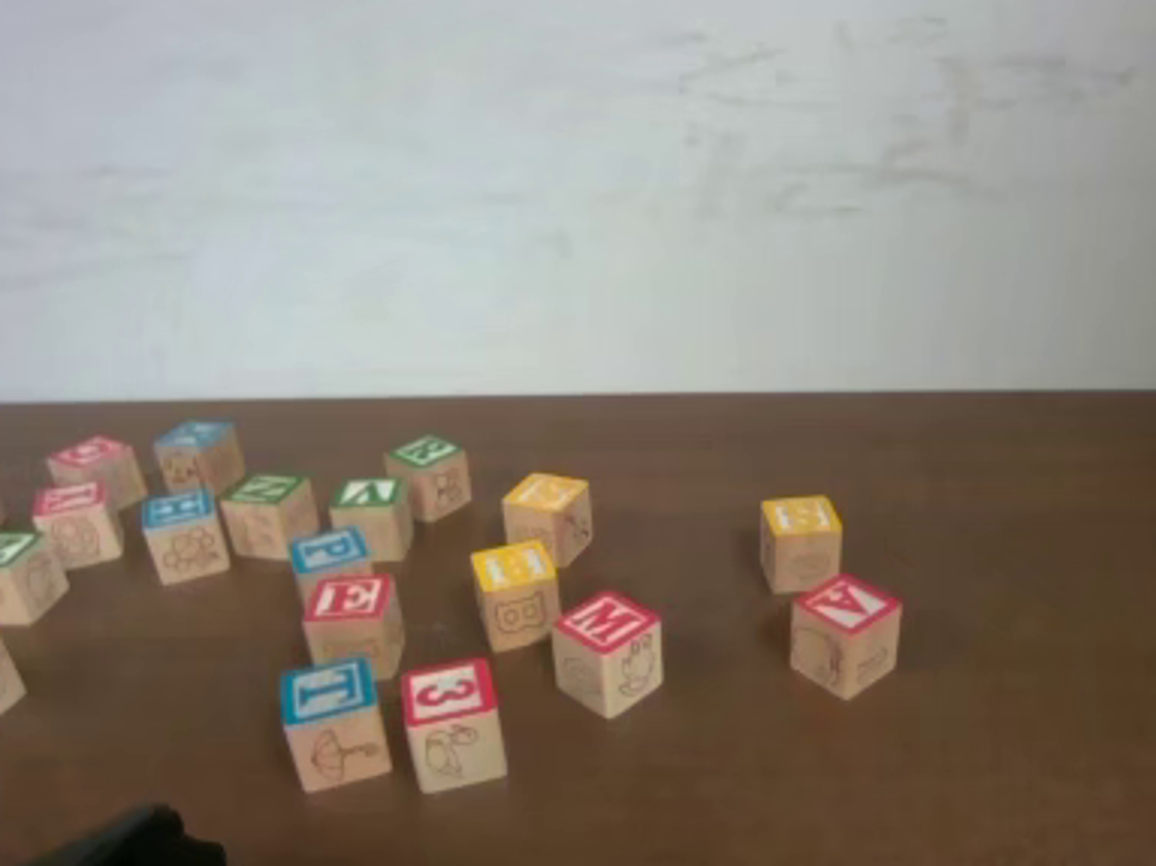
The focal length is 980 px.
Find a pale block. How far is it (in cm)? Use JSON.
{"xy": [843, 614], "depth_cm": 36.5}
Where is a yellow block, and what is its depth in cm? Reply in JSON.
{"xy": [514, 568], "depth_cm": 39.9}
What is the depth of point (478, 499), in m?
0.515
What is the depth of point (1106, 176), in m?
0.556
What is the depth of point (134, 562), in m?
0.467
